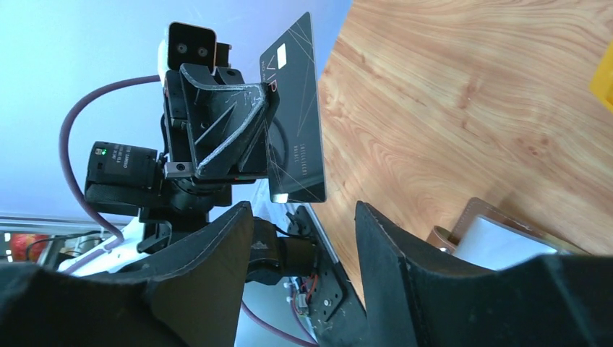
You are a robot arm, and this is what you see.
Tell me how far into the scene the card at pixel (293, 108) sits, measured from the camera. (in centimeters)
In camera coordinates, the card at pixel (293, 108) has a depth of 15.3 centimeters.

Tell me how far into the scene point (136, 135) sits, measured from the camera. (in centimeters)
In camera coordinates, point (136, 135) has a depth of 60.3 centimeters.

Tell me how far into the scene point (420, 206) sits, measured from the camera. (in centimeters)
In camera coordinates, point (420, 206) has a depth of 35.3 centimeters.

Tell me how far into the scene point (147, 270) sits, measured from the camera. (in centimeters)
In camera coordinates, point (147, 270) has a depth of 6.7 centimeters.

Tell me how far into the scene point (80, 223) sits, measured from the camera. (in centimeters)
In camera coordinates, point (80, 223) has a depth of 66.8 centimeters.

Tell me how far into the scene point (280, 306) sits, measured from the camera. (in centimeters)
In camera coordinates, point (280, 306) has a depth of 57.1 centimeters.

